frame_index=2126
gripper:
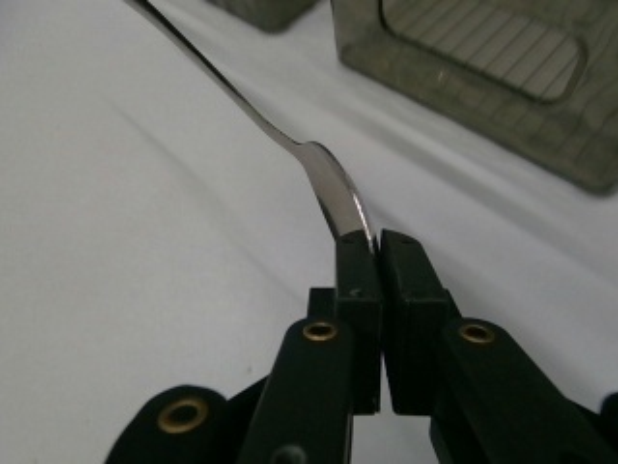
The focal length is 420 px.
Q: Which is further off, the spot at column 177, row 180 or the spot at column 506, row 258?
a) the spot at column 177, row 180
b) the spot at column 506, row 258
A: a) the spot at column 177, row 180
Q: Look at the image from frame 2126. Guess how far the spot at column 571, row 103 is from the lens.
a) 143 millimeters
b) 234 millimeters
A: a) 143 millimeters
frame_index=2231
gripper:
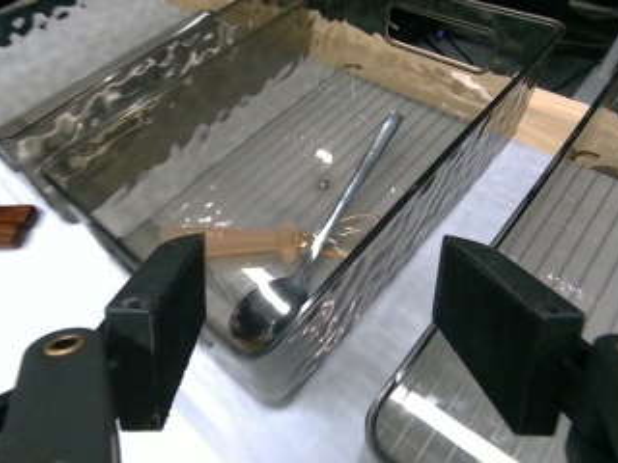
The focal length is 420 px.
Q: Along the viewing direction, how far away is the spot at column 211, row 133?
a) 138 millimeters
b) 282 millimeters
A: b) 282 millimeters
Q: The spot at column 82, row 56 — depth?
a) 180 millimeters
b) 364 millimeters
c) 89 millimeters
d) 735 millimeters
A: b) 364 millimeters
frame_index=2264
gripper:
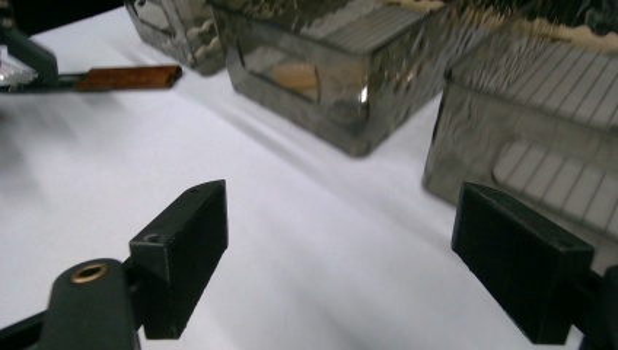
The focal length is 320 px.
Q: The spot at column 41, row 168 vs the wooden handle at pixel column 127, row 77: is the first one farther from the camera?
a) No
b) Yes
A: a) No
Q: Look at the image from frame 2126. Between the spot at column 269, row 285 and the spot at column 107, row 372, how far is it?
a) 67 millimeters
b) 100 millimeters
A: a) 67 millimeters
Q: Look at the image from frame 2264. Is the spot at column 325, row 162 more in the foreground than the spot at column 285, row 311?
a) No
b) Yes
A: a) No
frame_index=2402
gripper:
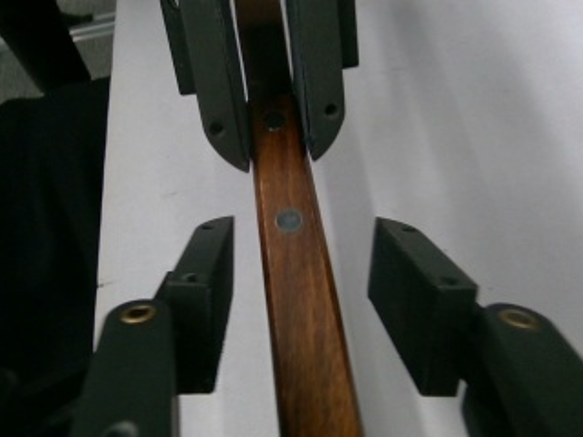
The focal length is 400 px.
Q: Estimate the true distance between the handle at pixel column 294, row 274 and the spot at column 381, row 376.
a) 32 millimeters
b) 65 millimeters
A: b) 65 millimeters
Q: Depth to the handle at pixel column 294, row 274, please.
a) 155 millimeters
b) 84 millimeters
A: b) 84 millimeters
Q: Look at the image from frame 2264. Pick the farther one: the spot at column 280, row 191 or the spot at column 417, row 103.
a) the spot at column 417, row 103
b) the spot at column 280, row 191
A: a) the spot at column 417, row 103
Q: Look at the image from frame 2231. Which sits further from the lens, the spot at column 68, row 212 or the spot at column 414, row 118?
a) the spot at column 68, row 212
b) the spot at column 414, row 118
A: b) the spot at column 414, row 118
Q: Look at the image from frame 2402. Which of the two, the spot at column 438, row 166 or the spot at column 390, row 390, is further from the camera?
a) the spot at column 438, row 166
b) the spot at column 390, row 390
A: a) the spot at column 438, row 166
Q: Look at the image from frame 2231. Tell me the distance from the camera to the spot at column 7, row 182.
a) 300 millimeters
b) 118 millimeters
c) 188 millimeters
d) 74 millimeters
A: a) 300 millimeters
